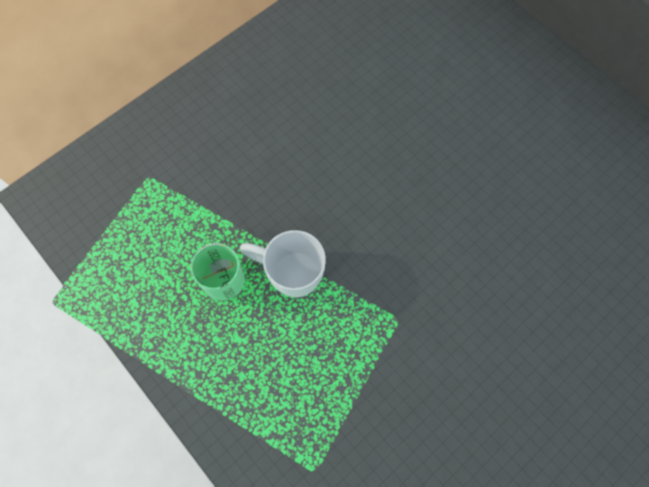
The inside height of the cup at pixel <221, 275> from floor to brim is 6 centimetres.
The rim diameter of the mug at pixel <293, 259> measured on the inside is 8 centimetres.
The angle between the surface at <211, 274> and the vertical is 90 degrees.
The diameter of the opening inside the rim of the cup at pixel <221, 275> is 6 centimetres.
